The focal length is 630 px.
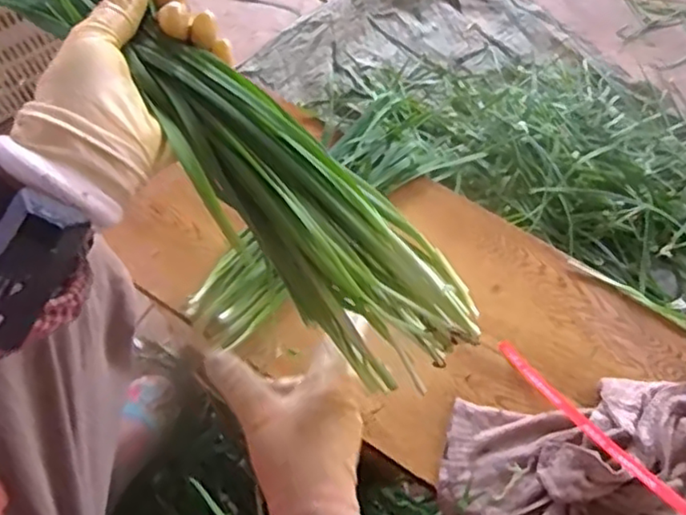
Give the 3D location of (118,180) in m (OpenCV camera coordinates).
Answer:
(-0.113, -0.040, 0.330)

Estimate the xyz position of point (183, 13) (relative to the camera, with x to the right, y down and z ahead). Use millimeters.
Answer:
(-91, -141, 360)

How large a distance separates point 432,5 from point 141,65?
0.981 meters

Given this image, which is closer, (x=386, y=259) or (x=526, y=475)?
(x=386, y=259)

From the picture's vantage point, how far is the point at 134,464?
82.6cm

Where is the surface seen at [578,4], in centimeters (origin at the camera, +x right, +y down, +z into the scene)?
(49.4, -53.1, 124.0)

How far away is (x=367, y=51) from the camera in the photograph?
45.99 inches

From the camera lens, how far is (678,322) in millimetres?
680

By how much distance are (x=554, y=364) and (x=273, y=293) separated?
31.4 cm

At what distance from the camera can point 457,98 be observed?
111.4 cm

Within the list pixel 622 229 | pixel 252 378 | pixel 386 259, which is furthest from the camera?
pixel 622 229

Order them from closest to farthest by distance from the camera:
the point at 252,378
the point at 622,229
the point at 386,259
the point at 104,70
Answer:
the point at 104,70
the point at 386,259
the point at 252,378
the point at 622,229

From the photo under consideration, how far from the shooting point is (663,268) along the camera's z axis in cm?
97.7

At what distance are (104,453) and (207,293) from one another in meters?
0.192

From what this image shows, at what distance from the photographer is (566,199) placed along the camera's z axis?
0.971 meters

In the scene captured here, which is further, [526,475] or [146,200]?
[146,200]

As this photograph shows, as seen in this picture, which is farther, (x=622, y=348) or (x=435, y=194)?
(x=435, y=194)

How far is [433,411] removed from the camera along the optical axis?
65.2cm

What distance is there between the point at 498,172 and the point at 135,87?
2.476 feet

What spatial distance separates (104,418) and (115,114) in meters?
0.319

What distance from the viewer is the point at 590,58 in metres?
1.156

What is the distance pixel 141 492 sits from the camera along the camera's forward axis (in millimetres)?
827

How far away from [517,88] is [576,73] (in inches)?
5.02
